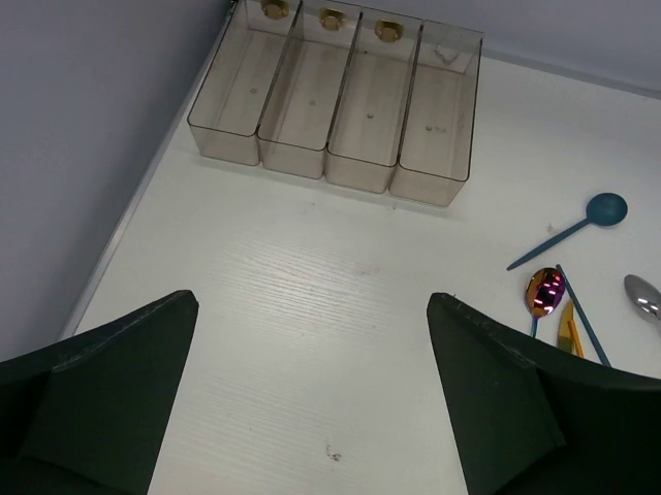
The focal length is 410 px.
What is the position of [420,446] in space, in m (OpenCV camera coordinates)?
(0.090, 0.183, 0.382)

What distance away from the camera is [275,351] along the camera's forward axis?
41.0 cm

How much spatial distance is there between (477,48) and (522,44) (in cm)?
11.0

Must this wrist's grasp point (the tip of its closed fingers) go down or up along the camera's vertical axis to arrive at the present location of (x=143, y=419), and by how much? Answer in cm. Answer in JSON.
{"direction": "down", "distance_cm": 2.8}

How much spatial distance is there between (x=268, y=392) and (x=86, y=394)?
32.9 centimetres

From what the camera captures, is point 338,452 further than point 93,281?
No

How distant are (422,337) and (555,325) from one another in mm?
147

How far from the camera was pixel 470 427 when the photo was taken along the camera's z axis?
10.6 cm

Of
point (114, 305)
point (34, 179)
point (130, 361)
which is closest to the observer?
point (130, 361)

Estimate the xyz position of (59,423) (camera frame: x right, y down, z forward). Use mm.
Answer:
(-50, 32, 75)

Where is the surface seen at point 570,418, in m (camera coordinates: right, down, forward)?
(0.039, 0.026, 0.063)

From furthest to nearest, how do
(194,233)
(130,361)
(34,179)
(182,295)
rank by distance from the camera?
1. (194,233)
2. (34,179)
3. (182,295)
4. (130,361)

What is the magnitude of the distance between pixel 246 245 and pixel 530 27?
19.23 inches

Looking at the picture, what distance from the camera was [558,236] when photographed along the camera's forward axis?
46.8 centimetres

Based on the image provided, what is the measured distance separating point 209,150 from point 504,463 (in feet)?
1.521

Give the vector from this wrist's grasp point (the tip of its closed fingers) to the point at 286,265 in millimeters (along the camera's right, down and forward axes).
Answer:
(-38, -5, 296)

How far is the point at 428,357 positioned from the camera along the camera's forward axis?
414 millimetres

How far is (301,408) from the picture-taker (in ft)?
1.280

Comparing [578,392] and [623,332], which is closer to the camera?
[578,392]

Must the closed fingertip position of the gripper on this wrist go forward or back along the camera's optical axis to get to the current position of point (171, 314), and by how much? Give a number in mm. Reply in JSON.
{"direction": "back", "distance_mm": 20}

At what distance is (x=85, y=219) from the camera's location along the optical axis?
0.422m

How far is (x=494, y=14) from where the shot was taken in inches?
21.51

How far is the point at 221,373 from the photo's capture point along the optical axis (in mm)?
399

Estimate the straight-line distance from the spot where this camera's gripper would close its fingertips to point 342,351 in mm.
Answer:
277

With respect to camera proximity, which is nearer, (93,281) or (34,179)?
(34,179)

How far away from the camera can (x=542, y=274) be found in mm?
427

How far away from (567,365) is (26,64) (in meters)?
0.401
